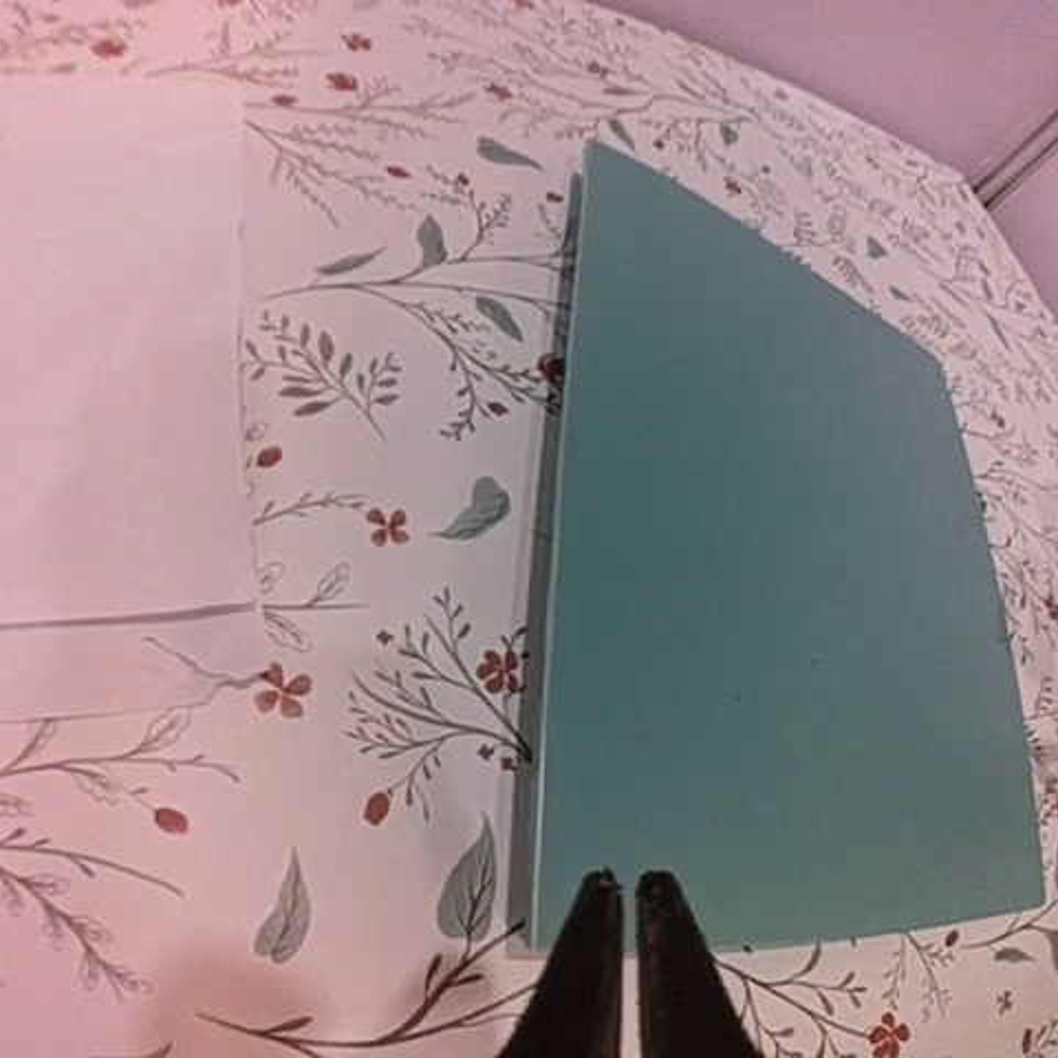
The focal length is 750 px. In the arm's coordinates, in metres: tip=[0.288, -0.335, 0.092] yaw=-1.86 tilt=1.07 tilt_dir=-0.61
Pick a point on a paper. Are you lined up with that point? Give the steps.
Paper: pixel (84, 197)
Spot straight below the gripper: (441, 908)
Error right in the picture ~ -0.156 m
Error up in the picture ~ 0.182 m
Picture right, in the arm's axes = (cos(yaw), sin(yaw)) = (cos(-1.86), sin(-1.86)) = (-0.285, -0.958)
Picture up, in the arm's axes = (-sin(yaw), cos(yaw)) = (0.958, -0.285)
Move = error right * picture right + error up * picture up = -0.156 * (-0.285, -0.958) + 0.182 * (0.958, -0.285) = (0.219, 0.098) m
New position = tip + move = (0.288, -0.335) + (0.219, 0.098) = (0.507, -0.237) m
Distance to move = sqrt(0.219**2 + 0.098**2) = 0.240 m
Lined up (within 0.02 m)? 0.240 >= 0.02, so no
